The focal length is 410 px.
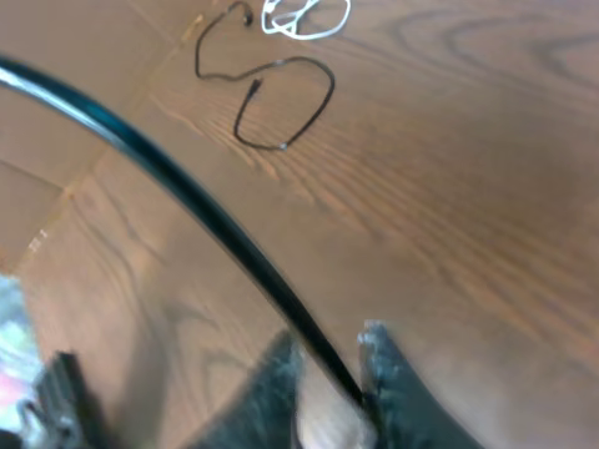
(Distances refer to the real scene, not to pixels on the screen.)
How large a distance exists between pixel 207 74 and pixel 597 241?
0.663 meters

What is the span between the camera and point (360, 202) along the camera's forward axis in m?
0.430

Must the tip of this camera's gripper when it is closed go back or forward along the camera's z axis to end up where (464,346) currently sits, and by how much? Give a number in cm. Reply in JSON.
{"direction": "forward", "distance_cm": 21.9}

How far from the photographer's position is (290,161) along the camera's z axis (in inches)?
20.45

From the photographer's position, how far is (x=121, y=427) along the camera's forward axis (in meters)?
0.502

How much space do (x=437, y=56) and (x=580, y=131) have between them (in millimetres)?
185

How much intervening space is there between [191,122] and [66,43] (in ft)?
0.966

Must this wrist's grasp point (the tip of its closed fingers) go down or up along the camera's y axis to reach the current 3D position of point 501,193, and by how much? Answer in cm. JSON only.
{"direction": "up", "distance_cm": 6.1}

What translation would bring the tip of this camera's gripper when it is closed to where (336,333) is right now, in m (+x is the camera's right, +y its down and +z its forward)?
(0.030, 0.069, 0.289)

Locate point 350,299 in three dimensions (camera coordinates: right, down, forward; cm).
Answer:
(5.0, 7.3, 39.1)

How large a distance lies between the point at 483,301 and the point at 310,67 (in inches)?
16.06

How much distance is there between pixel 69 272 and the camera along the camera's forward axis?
0.736m

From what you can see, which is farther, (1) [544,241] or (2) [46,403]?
(2) [46,403]

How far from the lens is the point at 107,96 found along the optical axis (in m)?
0.838

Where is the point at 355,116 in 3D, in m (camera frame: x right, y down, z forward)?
(0.068, -0.131, 0.486)

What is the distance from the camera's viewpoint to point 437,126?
413 mm

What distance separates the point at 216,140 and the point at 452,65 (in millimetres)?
362

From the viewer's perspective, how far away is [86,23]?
2.509 feet

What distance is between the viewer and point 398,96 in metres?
0.458

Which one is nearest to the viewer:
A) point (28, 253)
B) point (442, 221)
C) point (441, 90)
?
point (442, 221)

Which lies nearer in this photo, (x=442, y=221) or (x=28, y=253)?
(x=442, y=221)

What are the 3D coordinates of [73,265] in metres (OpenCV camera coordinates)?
(-0.399, 0.072, 0.738)

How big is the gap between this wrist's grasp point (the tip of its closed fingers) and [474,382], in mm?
256

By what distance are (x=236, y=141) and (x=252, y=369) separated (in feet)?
1.087

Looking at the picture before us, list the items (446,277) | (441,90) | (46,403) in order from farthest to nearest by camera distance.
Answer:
(46,403) → (441,90) → (446,277)

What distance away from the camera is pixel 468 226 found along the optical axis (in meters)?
0.351

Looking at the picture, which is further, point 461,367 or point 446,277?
point 446,277
